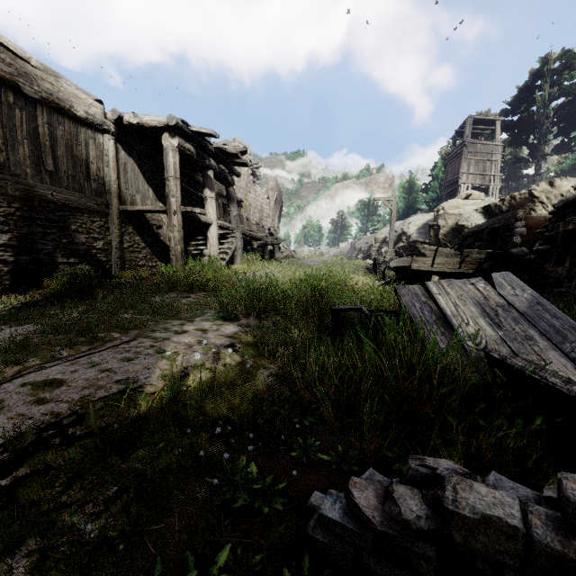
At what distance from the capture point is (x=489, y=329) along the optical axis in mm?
3035

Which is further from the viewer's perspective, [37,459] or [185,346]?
[185,346]

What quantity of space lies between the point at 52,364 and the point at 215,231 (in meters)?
8.68

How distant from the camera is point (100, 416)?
6.60 ft

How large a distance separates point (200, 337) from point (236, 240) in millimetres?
9775

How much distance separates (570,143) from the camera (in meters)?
26.1

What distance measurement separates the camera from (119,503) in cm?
144

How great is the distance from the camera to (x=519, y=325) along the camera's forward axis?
301 cm

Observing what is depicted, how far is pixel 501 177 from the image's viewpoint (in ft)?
84.3

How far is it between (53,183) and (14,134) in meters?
1.17

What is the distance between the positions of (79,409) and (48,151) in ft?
26.3

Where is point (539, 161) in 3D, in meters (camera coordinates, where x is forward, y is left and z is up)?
(27.47, -23.99, 12.06)

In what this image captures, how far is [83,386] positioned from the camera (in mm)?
2406

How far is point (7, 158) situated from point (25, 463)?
25.4 feet

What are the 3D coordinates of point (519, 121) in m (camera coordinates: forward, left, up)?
(28.72, -23.11, 16.65)

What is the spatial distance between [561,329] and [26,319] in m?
6.59

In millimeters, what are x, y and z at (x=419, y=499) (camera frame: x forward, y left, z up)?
(1078, -494, -793)

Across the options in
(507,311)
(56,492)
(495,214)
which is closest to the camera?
(56,492)

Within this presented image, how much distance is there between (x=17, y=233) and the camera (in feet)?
21.3

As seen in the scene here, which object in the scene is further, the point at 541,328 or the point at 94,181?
the point at 94,181

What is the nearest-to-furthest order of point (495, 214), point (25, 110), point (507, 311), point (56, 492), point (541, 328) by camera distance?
point (56, 492) < point (541, 328) < point (507, 311) < point (25, 110) < point (495, 214)

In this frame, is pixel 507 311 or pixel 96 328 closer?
pixel 507 311

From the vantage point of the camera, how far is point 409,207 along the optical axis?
48.2 m
